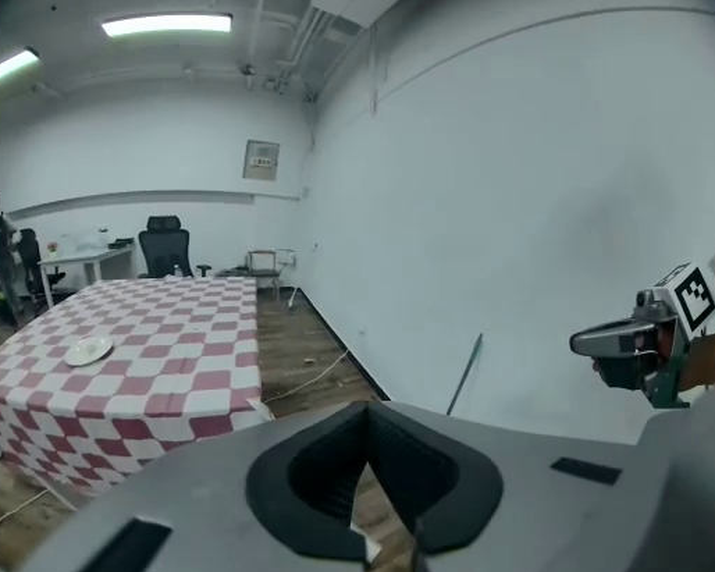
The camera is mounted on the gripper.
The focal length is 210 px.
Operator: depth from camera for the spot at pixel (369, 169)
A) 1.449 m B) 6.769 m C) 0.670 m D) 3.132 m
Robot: A) 1.449 m
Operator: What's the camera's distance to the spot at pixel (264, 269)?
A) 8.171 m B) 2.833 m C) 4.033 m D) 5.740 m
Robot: B) 2.833 m
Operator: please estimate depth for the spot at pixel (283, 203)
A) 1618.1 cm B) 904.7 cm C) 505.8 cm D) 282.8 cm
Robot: D) 282.8 cm
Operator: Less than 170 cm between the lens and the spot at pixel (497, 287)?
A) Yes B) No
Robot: A) Yes
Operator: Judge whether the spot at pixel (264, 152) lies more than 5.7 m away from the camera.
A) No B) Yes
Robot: A) No
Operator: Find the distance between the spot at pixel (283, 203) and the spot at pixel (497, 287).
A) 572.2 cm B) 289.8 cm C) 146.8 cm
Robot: B) 289.8 cm
